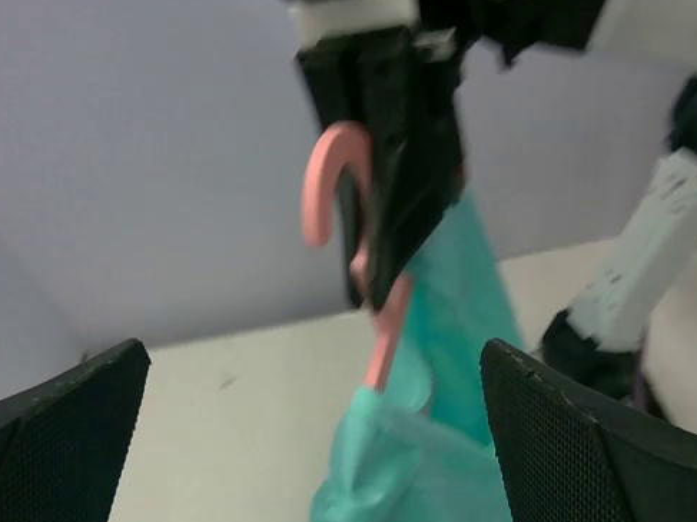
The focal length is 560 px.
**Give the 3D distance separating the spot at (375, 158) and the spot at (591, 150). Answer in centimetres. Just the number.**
62.9

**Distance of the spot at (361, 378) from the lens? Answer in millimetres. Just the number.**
781

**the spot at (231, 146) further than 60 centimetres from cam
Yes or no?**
Yes

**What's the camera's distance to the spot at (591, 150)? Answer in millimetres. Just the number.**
794

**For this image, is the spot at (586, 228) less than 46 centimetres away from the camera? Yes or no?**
No

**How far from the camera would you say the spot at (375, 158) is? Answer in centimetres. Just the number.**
26.9

